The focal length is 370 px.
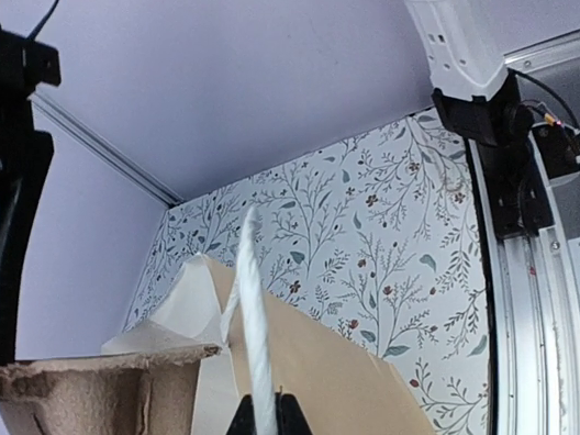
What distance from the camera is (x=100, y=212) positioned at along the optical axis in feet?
2.59

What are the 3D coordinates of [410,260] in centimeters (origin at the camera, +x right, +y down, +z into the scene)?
(14.4, 5.1, 43.1)

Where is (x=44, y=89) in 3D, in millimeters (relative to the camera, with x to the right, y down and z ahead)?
(-553, -294, 689)

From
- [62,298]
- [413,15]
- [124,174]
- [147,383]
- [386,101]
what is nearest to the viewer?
[147,383]

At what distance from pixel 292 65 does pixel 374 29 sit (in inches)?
5.83

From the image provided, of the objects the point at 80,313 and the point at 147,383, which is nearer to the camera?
the point at 147,383

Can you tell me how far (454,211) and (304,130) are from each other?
0.36 m

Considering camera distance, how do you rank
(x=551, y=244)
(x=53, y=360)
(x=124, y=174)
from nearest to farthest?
(x=53, y=360) → (x=551, y=244) → (x=124, y=174)

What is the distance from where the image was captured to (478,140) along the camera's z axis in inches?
13.01

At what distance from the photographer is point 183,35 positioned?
55.9 cm

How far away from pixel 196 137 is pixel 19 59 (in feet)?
2.29

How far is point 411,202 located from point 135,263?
0.65 meters

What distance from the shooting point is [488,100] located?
0.930 feet

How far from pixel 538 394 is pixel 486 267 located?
148 mm

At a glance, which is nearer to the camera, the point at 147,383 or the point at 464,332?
the point at 147,383

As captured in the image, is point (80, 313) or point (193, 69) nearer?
point (193, 69)

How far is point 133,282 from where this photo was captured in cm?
81.6

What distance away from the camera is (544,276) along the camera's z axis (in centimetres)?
31.7

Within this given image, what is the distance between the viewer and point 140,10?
521mm

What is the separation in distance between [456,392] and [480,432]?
0.05 m

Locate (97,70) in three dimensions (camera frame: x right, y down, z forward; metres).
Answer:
(-0.380, -0.294, 0.637)

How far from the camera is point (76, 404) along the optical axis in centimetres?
9.0

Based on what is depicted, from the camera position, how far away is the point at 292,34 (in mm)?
539
